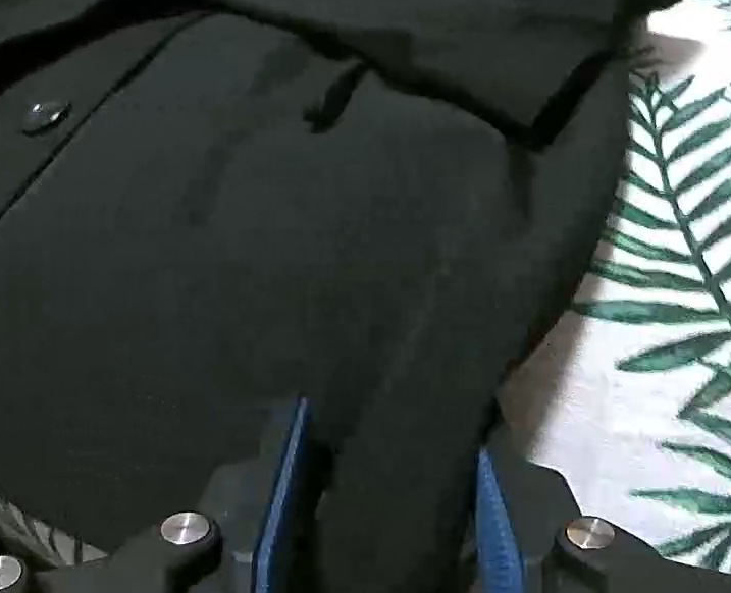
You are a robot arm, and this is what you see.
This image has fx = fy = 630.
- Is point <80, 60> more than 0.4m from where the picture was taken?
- no
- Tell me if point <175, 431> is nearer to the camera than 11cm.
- no
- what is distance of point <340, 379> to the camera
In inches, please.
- approx. 5.3in
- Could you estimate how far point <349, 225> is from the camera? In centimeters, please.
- approx. 15.7cm
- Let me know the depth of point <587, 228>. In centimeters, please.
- approx. 14.0cm
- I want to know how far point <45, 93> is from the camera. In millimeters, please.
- approx. 239mm
